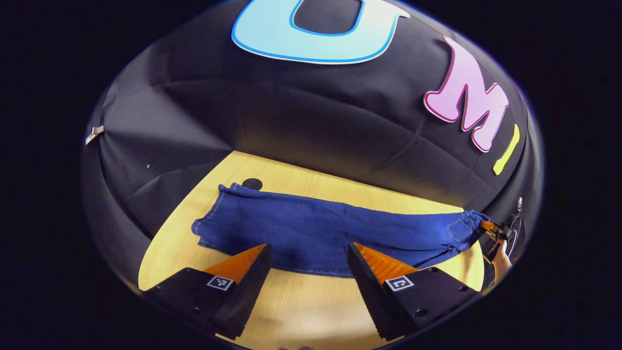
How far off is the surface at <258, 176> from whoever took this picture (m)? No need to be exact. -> 0.44 metres
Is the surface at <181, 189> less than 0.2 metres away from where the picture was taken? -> no
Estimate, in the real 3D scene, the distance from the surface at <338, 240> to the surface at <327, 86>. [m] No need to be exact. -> 0.35 metres
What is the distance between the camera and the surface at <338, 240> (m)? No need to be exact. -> 0.31 metres
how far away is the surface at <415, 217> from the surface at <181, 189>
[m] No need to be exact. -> 0.81 metres
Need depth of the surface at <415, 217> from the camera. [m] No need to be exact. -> 0.40 metres
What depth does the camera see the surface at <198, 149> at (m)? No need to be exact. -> 0.41 metres
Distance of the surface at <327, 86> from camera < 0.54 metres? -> yes
